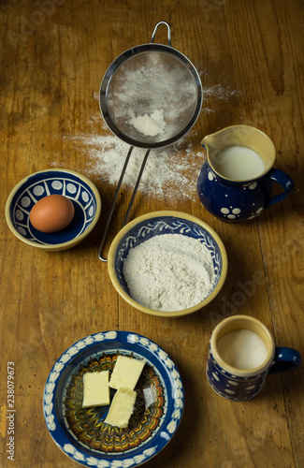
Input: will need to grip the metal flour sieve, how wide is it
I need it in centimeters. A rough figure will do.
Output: 13 centimetres
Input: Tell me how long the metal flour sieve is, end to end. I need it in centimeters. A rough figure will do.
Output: 32 centimetres
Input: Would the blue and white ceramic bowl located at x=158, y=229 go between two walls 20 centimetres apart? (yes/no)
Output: yes
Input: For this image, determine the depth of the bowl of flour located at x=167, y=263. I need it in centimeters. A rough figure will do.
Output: 89 centimetres
